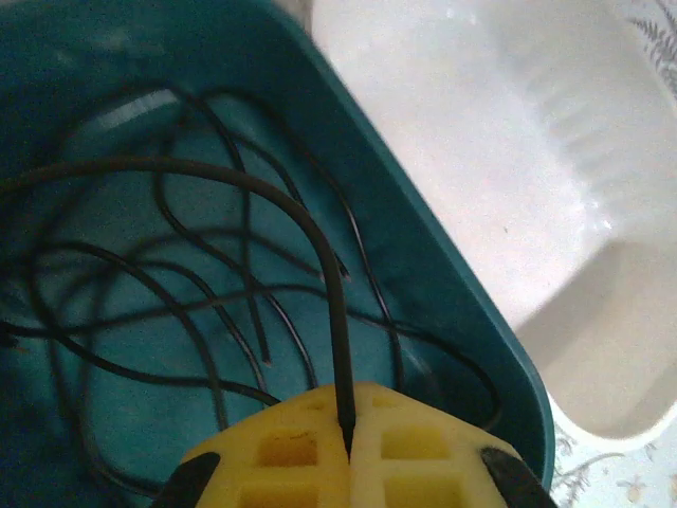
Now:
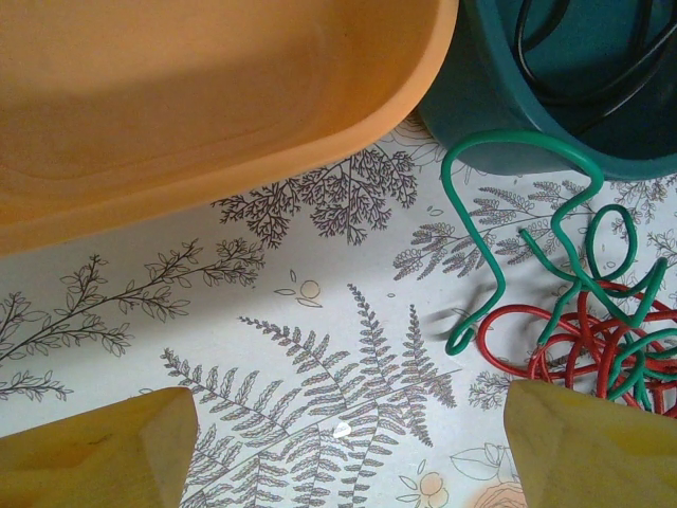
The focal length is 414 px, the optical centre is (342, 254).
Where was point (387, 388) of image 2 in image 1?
out of view
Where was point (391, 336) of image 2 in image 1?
out of view
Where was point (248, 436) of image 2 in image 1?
out of view
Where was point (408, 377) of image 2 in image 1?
out of view
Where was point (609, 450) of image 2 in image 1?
on the gripper
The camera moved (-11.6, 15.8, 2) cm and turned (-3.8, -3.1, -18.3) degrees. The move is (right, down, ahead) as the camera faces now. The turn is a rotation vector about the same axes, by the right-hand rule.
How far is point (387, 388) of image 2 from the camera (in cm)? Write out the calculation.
In image 1: out of view, so can't triangulate
Depth by eye ≈ 16.8 cm
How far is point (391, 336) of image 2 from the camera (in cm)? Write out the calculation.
In image 1: out of view, so can't triangulate
Depth by eye ≈ 16.8 cm
